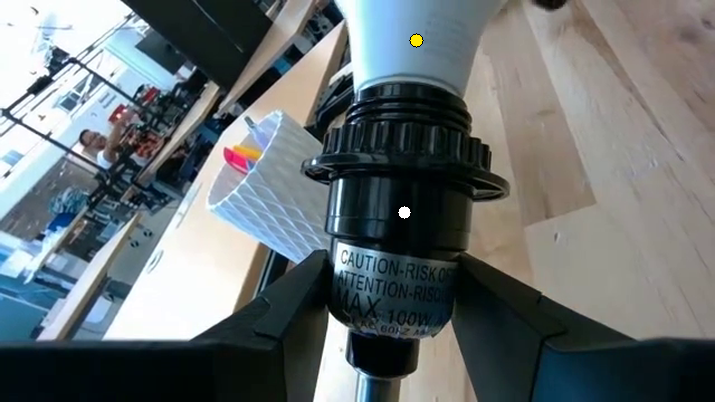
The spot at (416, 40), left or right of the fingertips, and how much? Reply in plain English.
Seen from the wrist camera, the spot at (416, 40) is offset from the fingertips by 0.3 centimetres to the right.

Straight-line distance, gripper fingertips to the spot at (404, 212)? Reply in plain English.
Distance from the fingertips to the spot at (404, 212): 3.5 centimetres.

